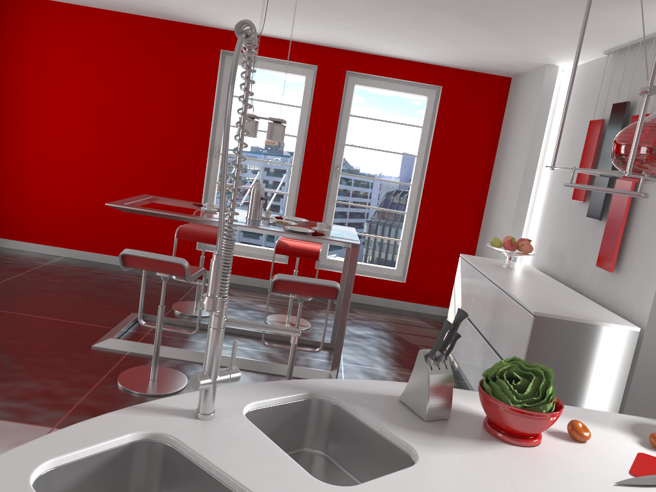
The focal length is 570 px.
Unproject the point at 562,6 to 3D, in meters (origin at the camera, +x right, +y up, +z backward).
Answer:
(1.36, 1.39, -3.29)

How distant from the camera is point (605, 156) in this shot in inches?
155

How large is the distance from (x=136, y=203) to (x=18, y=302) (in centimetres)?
147

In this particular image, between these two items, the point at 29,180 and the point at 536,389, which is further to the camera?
the point at 29,180

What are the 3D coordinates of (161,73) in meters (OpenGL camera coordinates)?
(-1.71, 1.77, -5.84)

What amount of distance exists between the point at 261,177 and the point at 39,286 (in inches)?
94.9

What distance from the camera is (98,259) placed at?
614 centimetres

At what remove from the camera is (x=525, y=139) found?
514 centimetres

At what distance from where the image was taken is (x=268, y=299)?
3.59m

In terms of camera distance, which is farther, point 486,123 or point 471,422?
point 486,123

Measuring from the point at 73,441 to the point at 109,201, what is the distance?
524 centimetres

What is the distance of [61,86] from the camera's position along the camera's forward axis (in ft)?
19.2

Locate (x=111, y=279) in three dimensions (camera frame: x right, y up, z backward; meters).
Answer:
(-2.12, -0.33, -5.57)

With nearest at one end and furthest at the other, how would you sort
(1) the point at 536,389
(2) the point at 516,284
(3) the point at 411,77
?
1. (1) the point at 536,389
2. (2) the point at 516,284
3. (3) the point at 411,77

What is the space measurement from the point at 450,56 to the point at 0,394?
4.46m

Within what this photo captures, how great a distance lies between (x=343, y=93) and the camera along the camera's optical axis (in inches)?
236

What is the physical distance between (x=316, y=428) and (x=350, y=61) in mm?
4807

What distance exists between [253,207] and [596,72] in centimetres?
285

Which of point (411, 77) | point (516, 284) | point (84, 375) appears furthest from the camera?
point (411, 77)

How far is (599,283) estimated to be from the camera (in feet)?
12.6

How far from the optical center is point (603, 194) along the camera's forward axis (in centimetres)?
387

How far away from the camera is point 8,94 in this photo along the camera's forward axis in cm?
587

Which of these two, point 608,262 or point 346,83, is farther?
point 346,83
